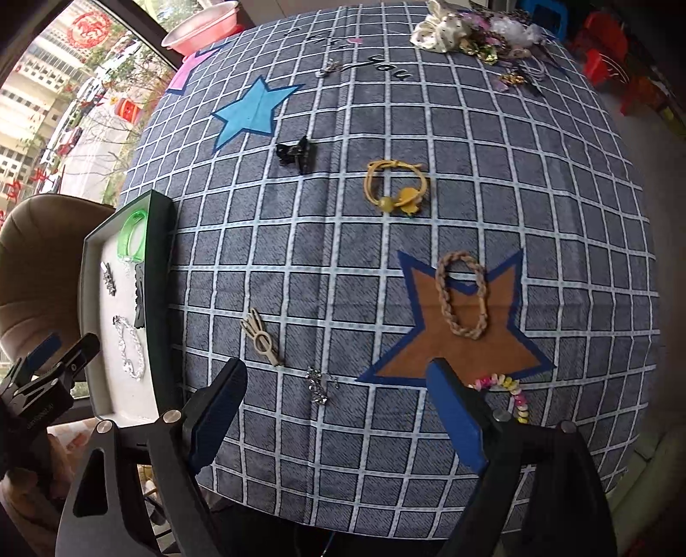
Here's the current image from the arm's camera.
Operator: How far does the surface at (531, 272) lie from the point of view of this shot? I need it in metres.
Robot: 0.174
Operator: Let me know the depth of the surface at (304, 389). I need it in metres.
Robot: 0.208
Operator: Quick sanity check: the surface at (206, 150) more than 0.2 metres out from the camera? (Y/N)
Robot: Y.
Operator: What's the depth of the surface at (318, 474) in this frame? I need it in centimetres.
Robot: 19.9
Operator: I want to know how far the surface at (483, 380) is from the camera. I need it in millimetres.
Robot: 173
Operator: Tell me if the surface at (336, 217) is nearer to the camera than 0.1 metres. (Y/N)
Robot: N.
